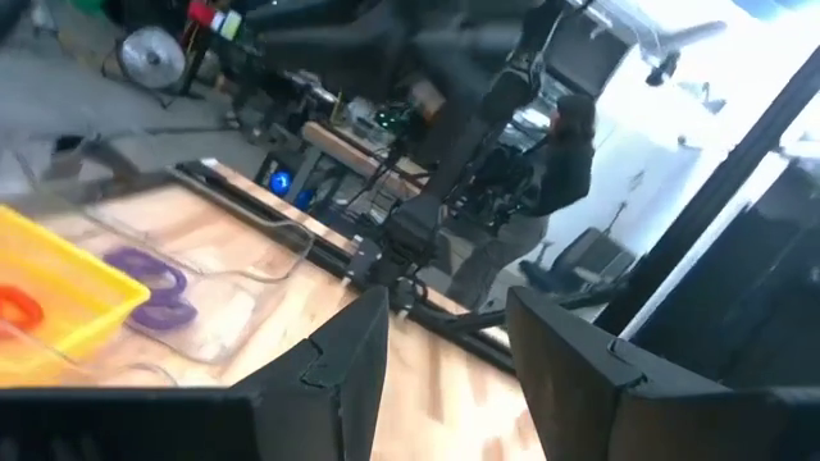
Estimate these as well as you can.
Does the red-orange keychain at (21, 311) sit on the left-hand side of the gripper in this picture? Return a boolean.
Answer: True
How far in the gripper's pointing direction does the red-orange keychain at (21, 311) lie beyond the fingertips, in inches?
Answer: Around 6.8 in.
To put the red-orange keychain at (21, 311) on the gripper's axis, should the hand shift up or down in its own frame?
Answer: Down.
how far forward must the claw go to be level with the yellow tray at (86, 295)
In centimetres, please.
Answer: Around 19.5 cm.
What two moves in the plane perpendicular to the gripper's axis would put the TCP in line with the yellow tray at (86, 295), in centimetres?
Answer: 27.2 cm left, 10.2 cm down.
